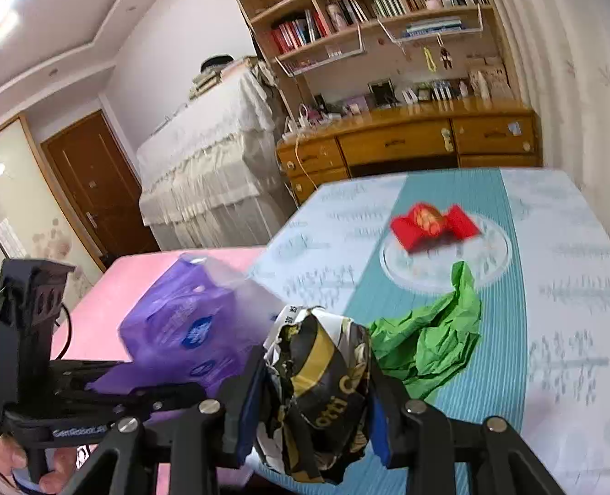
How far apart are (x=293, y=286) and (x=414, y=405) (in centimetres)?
37.7

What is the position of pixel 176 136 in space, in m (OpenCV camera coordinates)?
(-0.903, -0.811, 1.736)

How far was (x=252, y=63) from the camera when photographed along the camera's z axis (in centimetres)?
128.3

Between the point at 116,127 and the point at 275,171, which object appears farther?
the point at 116,127

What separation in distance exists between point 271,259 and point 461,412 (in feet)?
1.39

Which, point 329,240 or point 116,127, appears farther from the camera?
point 116,127

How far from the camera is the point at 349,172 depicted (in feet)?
4.05

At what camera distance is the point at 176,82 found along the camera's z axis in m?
1.89

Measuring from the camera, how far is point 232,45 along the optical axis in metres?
1.47

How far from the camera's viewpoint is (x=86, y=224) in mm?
2498

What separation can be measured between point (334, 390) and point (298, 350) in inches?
0.71

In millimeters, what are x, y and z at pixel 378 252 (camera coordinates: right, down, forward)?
(116, 6, 430)

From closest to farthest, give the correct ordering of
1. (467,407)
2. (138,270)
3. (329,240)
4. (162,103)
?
(467,407) < (329,240) < (138,270) < (162,103)

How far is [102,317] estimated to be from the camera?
102.5cm

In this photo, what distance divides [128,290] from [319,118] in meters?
1.34

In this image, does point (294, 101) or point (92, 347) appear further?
point (294, 101)

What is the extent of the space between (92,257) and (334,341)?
284.9 centimetres

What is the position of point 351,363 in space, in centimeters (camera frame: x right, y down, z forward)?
(1.6, 3.9, 8.9)

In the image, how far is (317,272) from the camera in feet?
1.47

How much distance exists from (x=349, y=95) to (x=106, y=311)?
66.33 inches

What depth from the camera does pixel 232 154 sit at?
1.40 meters

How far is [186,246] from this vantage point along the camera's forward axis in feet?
6.72

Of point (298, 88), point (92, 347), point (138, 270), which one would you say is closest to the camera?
point (92, 347)
